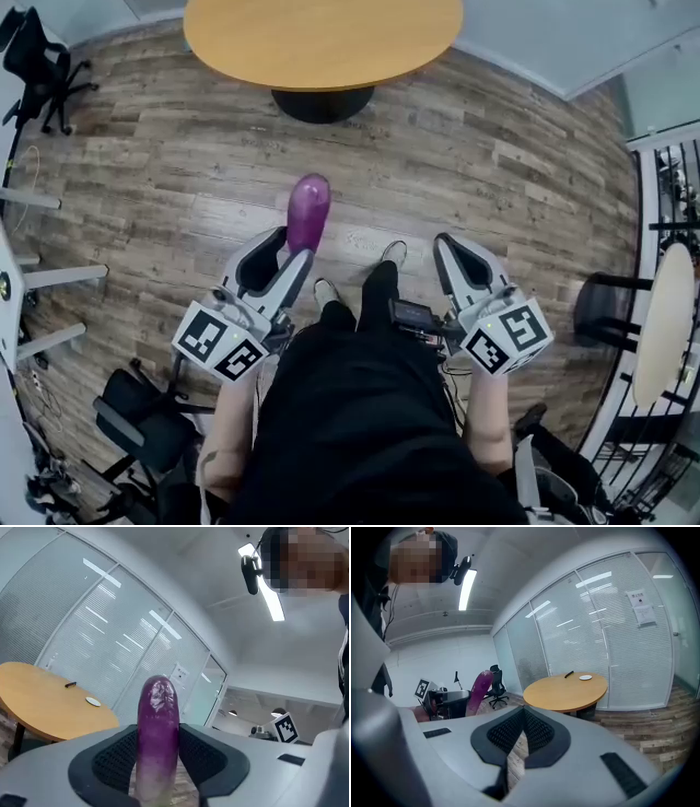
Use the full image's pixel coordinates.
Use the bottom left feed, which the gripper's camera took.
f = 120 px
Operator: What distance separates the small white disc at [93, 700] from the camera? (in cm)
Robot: Close to 93.8 centimeters.
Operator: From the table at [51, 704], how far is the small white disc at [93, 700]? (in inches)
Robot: Close to 19.4 inches.
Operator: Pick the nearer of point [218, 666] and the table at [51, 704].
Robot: The nearer one is the table at [51, 704].
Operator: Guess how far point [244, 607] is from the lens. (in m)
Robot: About 2.102 meters from the camera.
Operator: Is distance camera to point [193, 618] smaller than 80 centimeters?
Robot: No.
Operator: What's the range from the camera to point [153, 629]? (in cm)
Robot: Approximately 165.2 centimeters.
